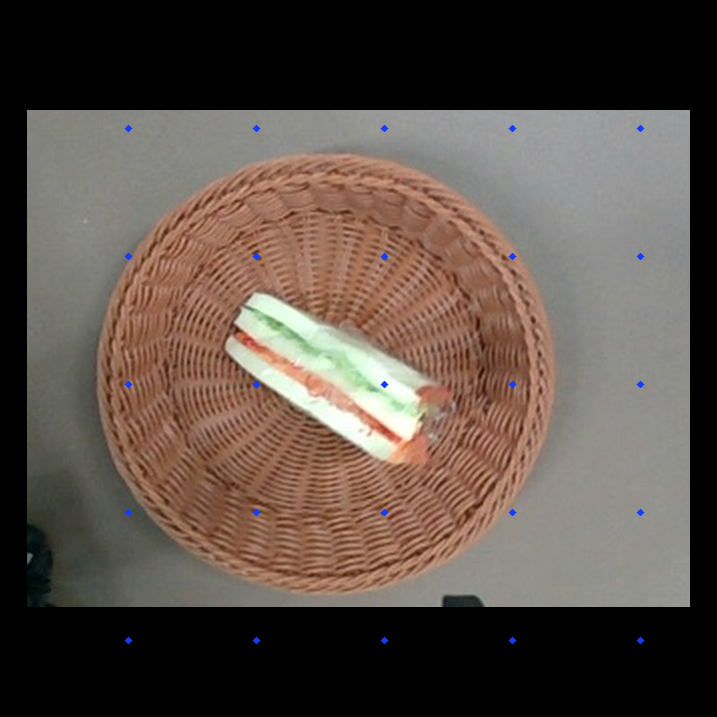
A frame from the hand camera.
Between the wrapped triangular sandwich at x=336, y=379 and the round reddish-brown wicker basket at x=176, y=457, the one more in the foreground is the wrapped triangular sandwich.
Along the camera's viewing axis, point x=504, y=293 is 19.6in out.
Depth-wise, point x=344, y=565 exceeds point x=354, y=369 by 3.1in.
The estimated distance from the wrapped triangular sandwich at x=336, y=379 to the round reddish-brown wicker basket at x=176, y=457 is 5.7in.
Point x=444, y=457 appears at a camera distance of 22.1in.
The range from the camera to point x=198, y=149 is 20.3in.
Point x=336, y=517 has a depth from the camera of 22.2in.
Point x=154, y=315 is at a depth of 20.1in.
